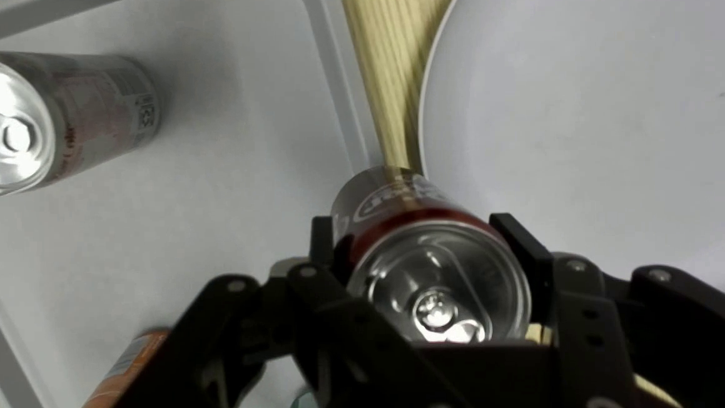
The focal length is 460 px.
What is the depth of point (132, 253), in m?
0.300
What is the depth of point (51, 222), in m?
0.295
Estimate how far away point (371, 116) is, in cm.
25.7
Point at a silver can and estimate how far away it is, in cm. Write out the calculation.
Pixel: (97, 112)
Edges: (42, 53), (42, 187)
Size in pixels = 187 - 53 = 134 px
True size ~ 5.6 cm
Depth = focal length * true size / size in pixels = 460 * 5.6 / 134 = 19.2 cm
